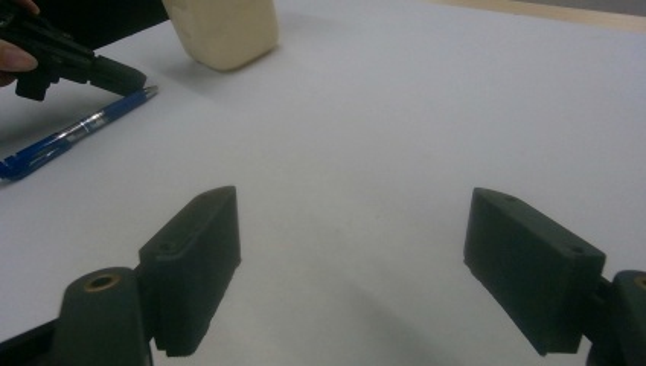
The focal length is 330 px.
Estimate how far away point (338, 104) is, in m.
0.26
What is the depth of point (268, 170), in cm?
22.0
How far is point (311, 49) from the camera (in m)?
0.34
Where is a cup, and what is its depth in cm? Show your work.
Pixel: (224, 28)
Edge pixels: (179, 35), (276, 35)
Size in pixels = 276 - 179 = 97 px
Actual size ≈ 9.4 cm
Distance = focal length × actual size / size in pixels = 330 × 9.4 / 97 = 32.0 cm
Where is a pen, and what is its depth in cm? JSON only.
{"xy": [20, 163], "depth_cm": 24.6}
